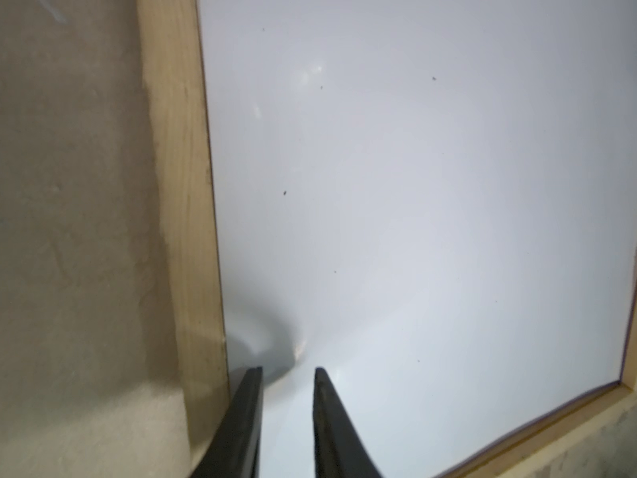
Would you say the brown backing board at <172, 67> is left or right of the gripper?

left

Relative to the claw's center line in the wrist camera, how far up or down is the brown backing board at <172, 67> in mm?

up 93

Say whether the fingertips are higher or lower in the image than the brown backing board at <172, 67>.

lower

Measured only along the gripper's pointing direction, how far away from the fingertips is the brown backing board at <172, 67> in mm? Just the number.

27

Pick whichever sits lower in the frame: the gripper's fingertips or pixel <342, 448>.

pixel <342, 448>

